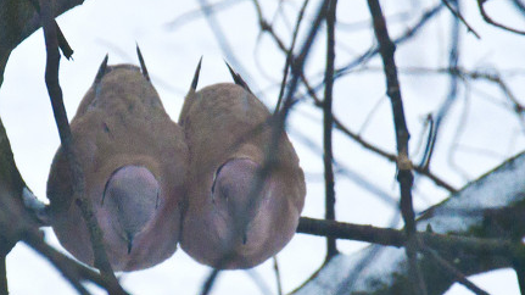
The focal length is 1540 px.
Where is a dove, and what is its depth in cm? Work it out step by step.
Position in the image: (121, 173)
Opposite edges: (121, 270), (123, 66)
Apparent span = √((123 - 121)² + (270 - 66)²) = 204 px
Physical span ≈ 17.0 cm
Depth = focal length × physical span / apparent span = 1540 × 17.0 / 204 = 128.3 cm
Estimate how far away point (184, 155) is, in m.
1.336
